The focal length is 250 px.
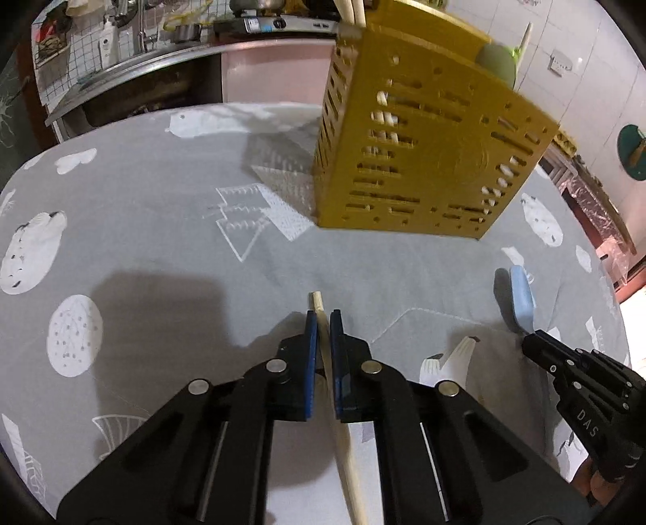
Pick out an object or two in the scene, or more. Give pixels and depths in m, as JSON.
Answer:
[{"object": "pale wooden chopstick", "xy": [351, 464], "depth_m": 0.090}, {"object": "grey patterned tablecloth", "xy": [161, 242], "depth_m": 0.140}, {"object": "yellow slotted utensil holder", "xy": [424, 161], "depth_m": 0.128}]

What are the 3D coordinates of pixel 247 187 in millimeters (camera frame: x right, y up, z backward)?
(-56, 52, -176)

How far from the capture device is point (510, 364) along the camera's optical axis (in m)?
0.132

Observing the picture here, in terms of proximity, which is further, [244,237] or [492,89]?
[244,237]

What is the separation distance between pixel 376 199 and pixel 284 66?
100.5cm

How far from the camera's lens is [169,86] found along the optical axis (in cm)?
58.7

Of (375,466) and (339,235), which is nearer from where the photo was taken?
(375,466)

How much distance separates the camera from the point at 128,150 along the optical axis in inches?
7.18

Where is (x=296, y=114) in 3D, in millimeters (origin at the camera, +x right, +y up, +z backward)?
(-28, 154, -239)

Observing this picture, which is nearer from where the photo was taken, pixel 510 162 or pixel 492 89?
pixel 492 89

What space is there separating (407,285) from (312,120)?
0.638 ft

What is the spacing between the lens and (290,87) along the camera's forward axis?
91.3cm

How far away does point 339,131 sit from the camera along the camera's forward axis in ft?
0.374

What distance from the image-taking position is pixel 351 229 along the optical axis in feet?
0.569

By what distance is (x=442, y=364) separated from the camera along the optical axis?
12.8 cm

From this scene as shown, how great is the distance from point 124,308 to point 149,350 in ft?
0.107

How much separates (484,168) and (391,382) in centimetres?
14.4

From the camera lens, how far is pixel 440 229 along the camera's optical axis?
0.593 ft
